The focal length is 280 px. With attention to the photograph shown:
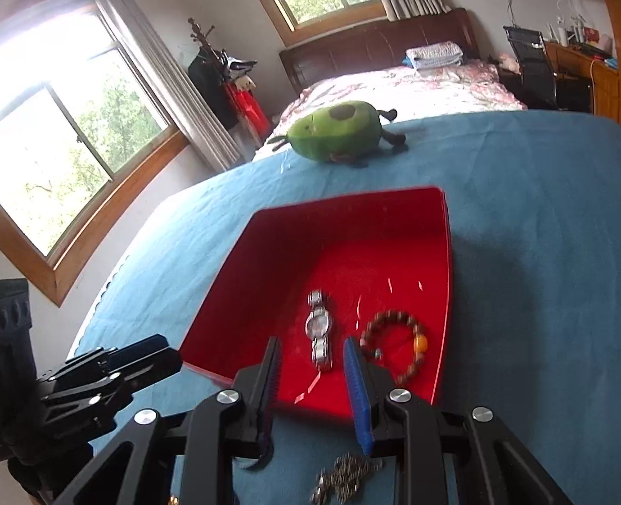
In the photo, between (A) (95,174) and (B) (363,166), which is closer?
(B) (363,166)

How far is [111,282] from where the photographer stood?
0.666 metres

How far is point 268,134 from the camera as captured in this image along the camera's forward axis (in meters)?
2.264

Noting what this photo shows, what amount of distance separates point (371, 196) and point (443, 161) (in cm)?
18.9

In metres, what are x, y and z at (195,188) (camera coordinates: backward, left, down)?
(-0.834, 0.372, -0.213)

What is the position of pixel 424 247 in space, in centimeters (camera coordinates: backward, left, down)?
(-30.3, -13.2, -0.8)

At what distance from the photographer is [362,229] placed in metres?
0.341

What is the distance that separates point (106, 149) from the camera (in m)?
1.347

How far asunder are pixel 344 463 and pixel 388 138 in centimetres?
50.2

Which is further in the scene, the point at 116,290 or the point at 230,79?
the point at 230,79

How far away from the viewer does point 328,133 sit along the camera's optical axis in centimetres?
47.0

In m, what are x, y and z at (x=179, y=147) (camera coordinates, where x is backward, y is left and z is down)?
(-1.785, 0.963, -0.797)

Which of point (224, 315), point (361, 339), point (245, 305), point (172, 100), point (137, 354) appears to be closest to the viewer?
point (137, 354)

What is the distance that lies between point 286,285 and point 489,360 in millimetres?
254

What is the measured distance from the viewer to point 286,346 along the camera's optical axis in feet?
0.953

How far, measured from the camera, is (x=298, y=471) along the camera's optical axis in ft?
0.618

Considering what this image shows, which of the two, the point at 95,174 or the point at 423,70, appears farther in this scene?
the point at 423,70

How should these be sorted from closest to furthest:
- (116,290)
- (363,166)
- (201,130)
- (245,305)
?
(245,305)
(363,166)
(116,290)
(201,130)

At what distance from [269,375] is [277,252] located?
316 millimetres

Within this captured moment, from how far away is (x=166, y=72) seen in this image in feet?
4.847

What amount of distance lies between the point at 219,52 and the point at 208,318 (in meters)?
2.426

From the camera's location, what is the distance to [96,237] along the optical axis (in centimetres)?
120.9

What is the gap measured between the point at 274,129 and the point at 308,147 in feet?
5.866
